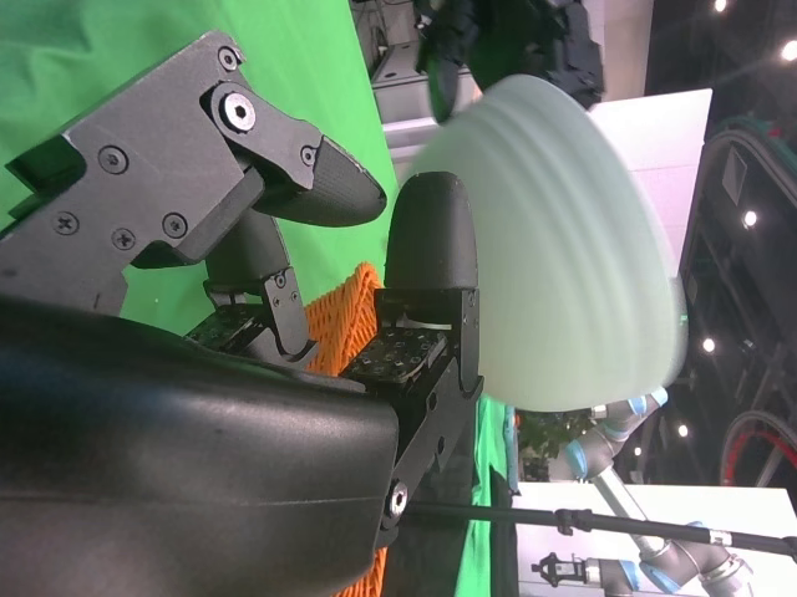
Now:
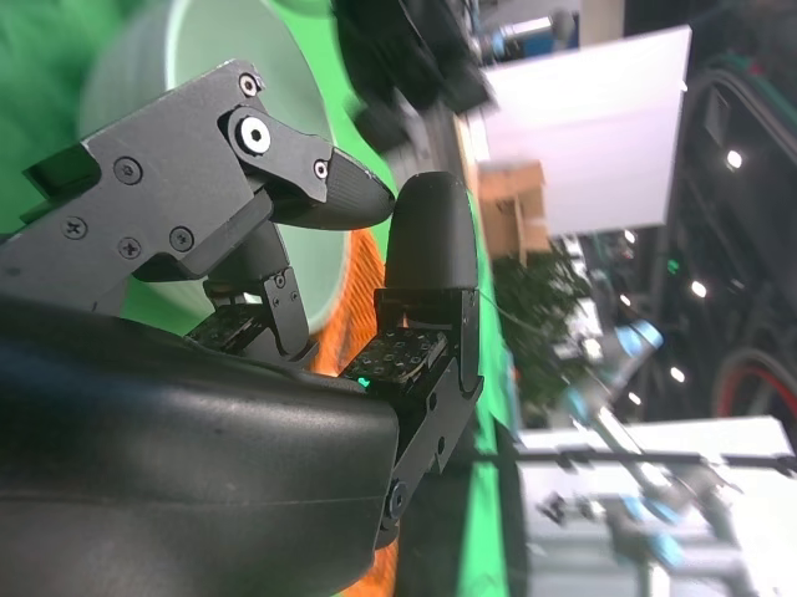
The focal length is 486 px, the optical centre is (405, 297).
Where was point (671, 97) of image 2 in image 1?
[691, 153]
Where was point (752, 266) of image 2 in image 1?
[765, 327]
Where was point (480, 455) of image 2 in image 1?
[476, 509]
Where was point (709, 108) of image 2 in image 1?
[726, 167]
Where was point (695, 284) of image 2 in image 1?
[706, 340]
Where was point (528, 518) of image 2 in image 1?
[520, 576]
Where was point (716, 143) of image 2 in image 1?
[732, 201]
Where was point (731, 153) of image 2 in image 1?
[747, 212]
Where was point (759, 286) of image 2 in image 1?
[772, 348]
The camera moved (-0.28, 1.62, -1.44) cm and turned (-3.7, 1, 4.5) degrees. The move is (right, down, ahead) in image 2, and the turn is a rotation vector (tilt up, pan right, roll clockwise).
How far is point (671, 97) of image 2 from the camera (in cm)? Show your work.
In image 1: (691, 153)
Lens distortion: small
Corrected for the turn = (691, 153) rotated by (3.7, -1, -4.5) degrees = (673, 98)
Parallax in x = 673 - 671 = 2 px, too small to triangulate
Depth by eye ≈ 224.2 cm
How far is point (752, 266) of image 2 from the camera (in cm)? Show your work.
In image 1: (765, 327)
Lens distortion: small
Corrected for the turn = (765, 327) rotated by (3.7, -1, -4.5) degrees = (752, 268)
Parallax in y = 268 - 266 = 2 px, too small to triangulate
Depth by eye ≈ 412.5 cm
